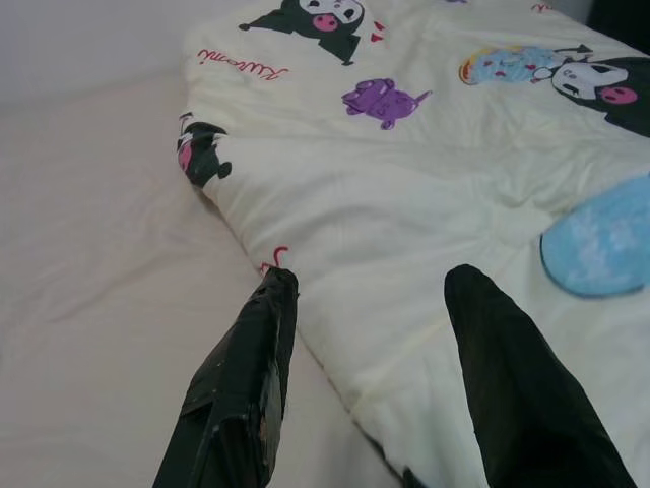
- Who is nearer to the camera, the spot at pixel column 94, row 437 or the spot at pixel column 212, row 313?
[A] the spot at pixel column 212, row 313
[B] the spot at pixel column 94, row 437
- B
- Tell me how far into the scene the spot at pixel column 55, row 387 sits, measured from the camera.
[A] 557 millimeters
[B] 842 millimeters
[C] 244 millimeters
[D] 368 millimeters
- D
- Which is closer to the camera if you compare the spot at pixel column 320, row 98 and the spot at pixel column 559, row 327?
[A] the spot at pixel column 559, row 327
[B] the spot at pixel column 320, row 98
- A
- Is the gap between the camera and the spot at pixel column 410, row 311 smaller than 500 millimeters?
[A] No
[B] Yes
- B
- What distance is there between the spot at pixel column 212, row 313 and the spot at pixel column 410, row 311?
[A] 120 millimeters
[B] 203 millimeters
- B
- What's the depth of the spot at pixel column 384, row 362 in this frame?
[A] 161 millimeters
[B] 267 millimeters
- B
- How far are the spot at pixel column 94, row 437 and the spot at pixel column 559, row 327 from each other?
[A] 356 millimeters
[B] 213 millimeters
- A
